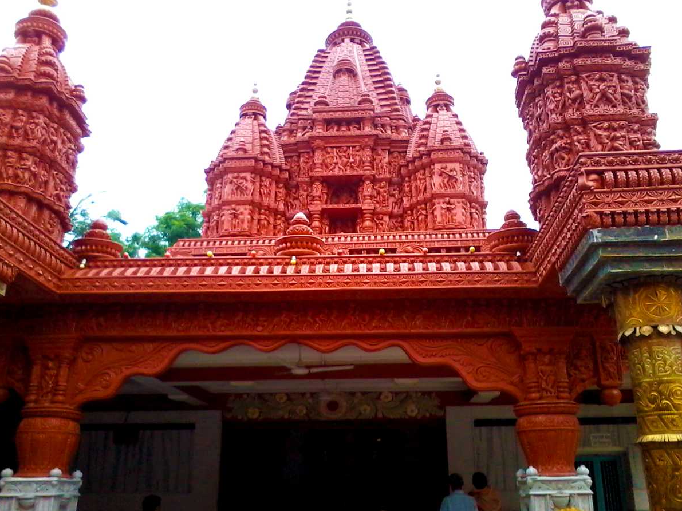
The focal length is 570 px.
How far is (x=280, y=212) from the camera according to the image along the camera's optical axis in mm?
20281

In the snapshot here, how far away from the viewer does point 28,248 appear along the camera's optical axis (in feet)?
18.7

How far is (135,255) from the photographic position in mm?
35743

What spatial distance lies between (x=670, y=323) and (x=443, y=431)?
5.86 meters

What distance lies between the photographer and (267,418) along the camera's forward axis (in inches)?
391

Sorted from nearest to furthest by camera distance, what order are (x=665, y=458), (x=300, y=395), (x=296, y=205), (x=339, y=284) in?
(x=665, y=458) < (x=339, y=284) < (x=300, y=395) < (x=296, y=205)

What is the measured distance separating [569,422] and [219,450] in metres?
6.11

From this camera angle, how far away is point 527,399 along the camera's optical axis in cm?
605

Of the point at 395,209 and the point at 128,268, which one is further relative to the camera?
the point at 395,209

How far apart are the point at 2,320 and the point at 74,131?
3011mm

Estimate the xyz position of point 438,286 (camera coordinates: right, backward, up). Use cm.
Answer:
(103, -602, -33)

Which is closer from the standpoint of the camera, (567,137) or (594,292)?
(594,292)

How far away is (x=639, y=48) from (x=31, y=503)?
32.8 feet

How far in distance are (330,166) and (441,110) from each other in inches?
182

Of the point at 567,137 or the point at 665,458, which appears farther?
the point at 567,137

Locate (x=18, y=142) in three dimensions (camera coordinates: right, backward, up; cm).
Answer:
(-417, -736, 146)

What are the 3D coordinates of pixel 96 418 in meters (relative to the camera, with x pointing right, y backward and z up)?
(-4.26, -9.93, -2.85)

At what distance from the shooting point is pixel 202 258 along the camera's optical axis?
6.64m

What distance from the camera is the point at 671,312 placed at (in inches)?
179

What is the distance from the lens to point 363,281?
20.0ft

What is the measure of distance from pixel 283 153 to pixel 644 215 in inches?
713

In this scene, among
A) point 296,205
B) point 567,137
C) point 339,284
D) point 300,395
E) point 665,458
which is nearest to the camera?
point 665,458

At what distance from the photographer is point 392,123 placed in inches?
884
